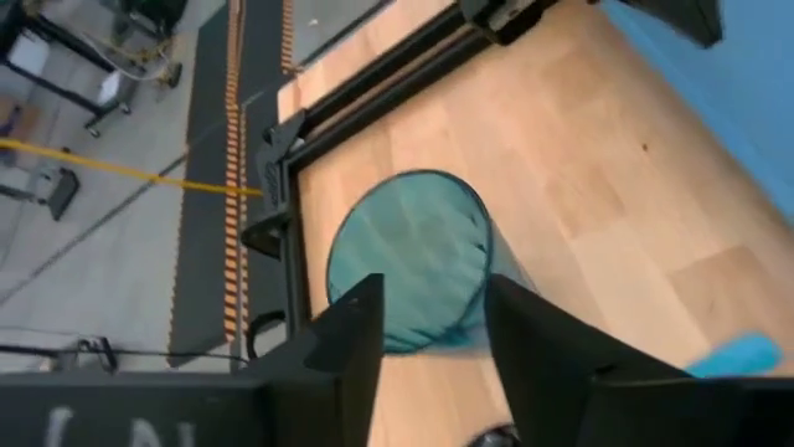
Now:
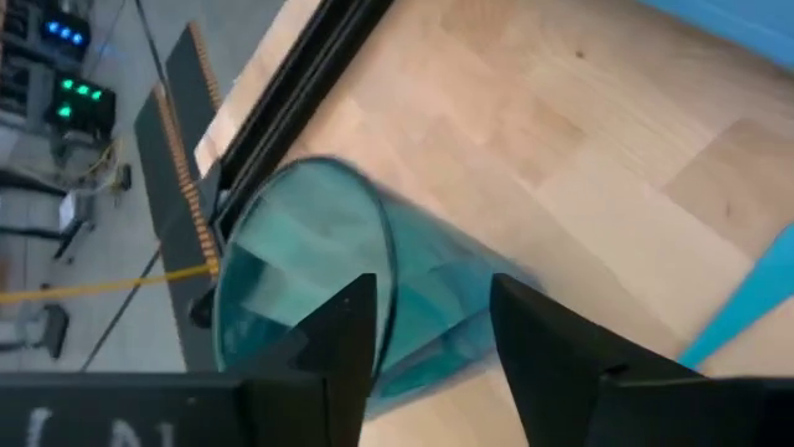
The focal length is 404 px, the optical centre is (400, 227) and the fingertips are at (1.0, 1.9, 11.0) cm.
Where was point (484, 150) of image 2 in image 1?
[541, 193]
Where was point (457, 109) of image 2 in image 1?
[528, 150]
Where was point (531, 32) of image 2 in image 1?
[612, 114]
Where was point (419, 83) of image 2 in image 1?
[504, 115]
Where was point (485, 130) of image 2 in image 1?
[547, 177]
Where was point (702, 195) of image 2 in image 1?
[694, 290]
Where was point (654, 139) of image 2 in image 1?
[675, 235]
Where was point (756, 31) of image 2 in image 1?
[779, 185]
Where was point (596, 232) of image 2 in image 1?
[605, 288]
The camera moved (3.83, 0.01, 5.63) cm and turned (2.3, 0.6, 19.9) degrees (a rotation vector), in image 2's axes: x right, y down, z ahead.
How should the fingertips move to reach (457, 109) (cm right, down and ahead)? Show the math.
Match in image 1: (528, 150)
Lens distortion: small
Without the rotation = (528, 150) rotated by (-2.3, -0.6, -19.9) degrees = (492, 129)
Disparity in x = 492 − 457 = 35 px
Pixels from centre = 492 − 400 = 92 px
Depth = (focal length × move right − pixels from centre × move ahead) / disparity = (404 × 3.83 − 92 × 5.63) / 35 = (1547.32 − 517.96) / 35 = 1029.36 / 35 = 29.4 cm
Right of the camera = (x − centre x) × depth / focal length = (457 − 400) × 29.4 / 404 = 4.1 cm
Down from the camera = (y − centre y) × depth / focal length = (109 − 227) × 29.4 / 404 = -8.6 cm
From the fingertips = (right, down, depth) − fingertips = (4.1, -8.6, 29.4) − (1.0, 1.9, 11.0) = (3.1, -10.5, 18.4) cm
Between the fingers? no
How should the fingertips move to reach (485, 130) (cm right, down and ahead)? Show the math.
Match in image 1: (547, 177)
Lens distortion: small
Without the rotation = (547, 177) rotated by (-2.3, -0.6, -19.9) degrees = (519, 147)
Disparity in x = 519 − 485 = 34 px
Pixels from centre = 519 − 400 = 119 px
Depth = (focal length × move right − pixels from centre × move ahead) / disparity = (404 × 3.83 − 119 × 5.63) / 34 = (1547.32 − 669.97) / 34 = 877.35 / 34 = 25.8 cm
Right of the camera = (x − centre x) × depth / focal length = (485 − 400) × 25.8 / 404 = 5.4 cm
Down from the camera = (y − centre y) × depth / focal length = (130 − 227) × 25.8 / 404 = -6.2 cm
From the fingertips = (right, down, depth) − fingertips = (5.4, -6.2, 25.8) − (1.0, 1.9, 11.0) = (4.4, -8.1, 14.8) cm
Between the fingers? no
